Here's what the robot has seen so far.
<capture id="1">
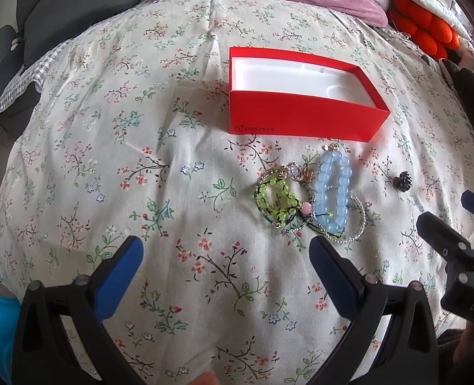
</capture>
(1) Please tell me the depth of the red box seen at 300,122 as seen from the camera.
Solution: 18.2 cm
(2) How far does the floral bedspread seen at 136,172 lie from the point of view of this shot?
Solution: 17.7 cm
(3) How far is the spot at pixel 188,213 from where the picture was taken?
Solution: 16.8 cm
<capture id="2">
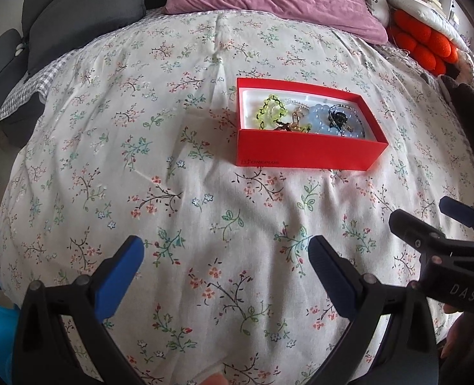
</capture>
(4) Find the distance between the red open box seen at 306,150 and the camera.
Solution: 19.0 cm
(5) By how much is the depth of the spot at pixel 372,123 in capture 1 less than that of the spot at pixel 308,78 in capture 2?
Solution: 11.6 cm
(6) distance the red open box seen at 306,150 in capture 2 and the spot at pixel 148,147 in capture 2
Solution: 18.3 cm
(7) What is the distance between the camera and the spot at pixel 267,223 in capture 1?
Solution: 16.9 cm
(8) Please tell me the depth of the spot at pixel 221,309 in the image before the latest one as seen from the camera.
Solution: 13.8 cm
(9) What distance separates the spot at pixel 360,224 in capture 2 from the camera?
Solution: 19.1 cm
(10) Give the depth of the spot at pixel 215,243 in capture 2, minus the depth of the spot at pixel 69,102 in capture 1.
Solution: -6.7 cm
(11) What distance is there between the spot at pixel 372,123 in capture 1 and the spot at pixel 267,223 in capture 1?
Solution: 16.3 cm
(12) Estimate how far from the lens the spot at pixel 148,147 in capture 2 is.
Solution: 21.8 cm
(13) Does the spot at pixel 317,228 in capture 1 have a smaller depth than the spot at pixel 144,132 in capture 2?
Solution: yep
